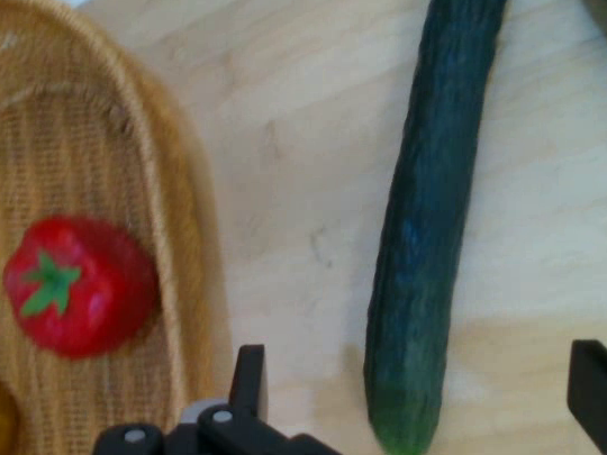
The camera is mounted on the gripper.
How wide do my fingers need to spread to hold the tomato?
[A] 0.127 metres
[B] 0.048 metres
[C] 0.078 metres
C
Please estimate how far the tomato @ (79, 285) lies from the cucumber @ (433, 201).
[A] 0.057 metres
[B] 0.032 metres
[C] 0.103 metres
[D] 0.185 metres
D
